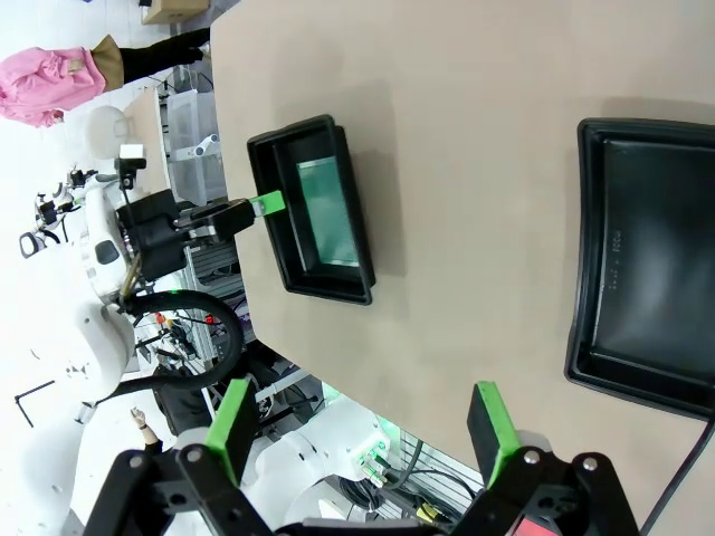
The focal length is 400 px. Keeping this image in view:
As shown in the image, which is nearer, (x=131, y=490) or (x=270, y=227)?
(x=131, y=490)

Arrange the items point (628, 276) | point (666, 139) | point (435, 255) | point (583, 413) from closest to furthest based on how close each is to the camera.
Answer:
1. point (666, 139)
2. point (628, 276)
3. point (583, 413)
4. point (435, 255)

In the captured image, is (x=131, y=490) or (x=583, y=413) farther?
(x=583, y=413)

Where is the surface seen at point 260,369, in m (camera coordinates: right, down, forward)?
(-0.651, 0.606, 2.591)

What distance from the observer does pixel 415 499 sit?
2.419ft

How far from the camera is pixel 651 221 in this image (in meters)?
0.218

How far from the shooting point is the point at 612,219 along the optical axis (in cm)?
24.0

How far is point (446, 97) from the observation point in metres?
0.309

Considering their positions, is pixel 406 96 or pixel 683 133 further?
pixel 406 96

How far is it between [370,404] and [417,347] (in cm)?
15.2

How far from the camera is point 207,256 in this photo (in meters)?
2.199

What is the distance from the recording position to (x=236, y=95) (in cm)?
55.0

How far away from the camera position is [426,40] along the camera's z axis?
0.301 m

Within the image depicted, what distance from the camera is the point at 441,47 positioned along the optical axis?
0.292 meters

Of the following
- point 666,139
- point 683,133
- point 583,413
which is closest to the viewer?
point 683,133

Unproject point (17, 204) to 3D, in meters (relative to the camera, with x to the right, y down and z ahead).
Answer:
(-2.321, -0.507, 1.976)

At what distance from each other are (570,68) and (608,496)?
0.266 metres

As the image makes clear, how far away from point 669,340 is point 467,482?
0.529 meters

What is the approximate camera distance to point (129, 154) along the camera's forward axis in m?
0.343

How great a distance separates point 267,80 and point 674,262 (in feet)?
1.645

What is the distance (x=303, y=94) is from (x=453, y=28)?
21.5 cm

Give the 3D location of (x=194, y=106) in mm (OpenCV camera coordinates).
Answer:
(-730, -775, 1576)

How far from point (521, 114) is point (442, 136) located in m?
0.077
